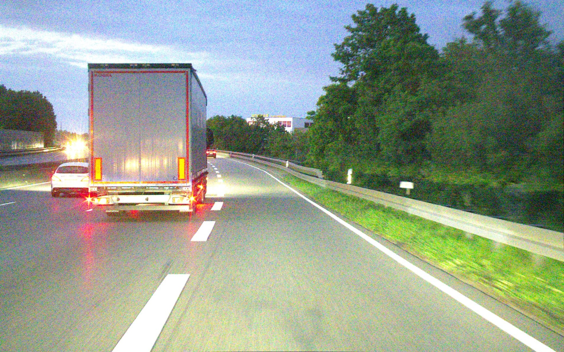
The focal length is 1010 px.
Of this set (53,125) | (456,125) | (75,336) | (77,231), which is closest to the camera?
(75,336)

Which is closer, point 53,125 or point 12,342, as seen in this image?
point 12,342

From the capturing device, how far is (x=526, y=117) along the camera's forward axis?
3017 cm

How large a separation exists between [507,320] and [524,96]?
21.2 m

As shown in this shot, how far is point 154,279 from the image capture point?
12.9 meters

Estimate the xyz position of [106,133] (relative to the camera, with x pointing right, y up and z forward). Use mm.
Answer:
(-4060, 916, 23591)

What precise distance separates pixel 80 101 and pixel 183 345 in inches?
635

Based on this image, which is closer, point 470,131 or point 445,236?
point 445,236

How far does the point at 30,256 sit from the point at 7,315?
244 inches

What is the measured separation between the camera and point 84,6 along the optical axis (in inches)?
921

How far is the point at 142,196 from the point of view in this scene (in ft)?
90.3

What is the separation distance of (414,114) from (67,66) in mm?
24528

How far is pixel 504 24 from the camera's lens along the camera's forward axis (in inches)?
1119

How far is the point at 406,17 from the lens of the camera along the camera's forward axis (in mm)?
54894

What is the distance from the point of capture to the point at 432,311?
10324 mm

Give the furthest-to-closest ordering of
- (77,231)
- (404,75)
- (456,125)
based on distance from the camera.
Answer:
1. (404,75)
2. (456,125)
3. (77,231)

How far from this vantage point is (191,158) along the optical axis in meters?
23.8

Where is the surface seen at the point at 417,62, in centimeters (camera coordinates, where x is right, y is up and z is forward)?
(656, 525, 4812)

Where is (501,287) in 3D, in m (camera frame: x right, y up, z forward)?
(2.65, -1.36, 12.03)

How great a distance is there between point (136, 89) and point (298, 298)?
13375 millimetres

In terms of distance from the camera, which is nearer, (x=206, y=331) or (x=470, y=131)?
(x=206, y=331)

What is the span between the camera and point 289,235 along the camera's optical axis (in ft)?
66.6

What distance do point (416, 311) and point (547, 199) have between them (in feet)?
41.9
